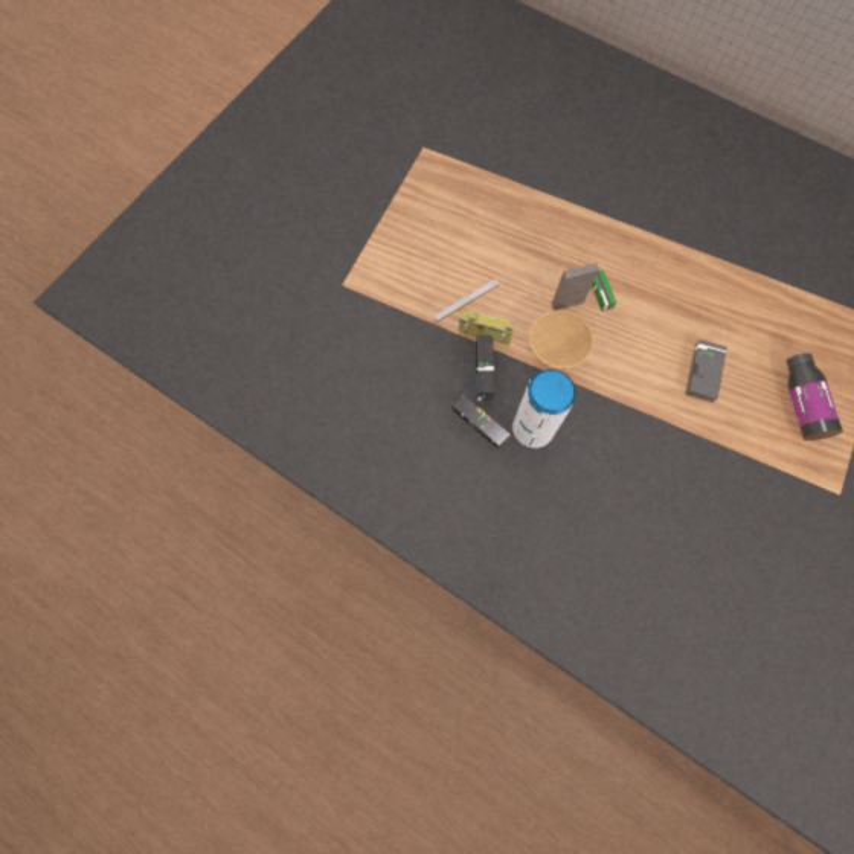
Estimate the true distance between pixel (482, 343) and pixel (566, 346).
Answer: 11.8 cm
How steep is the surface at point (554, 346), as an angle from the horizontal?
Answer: 2°
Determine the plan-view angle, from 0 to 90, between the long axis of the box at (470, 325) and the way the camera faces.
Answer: 72°
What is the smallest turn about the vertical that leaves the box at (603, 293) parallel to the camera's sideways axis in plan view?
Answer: 75°
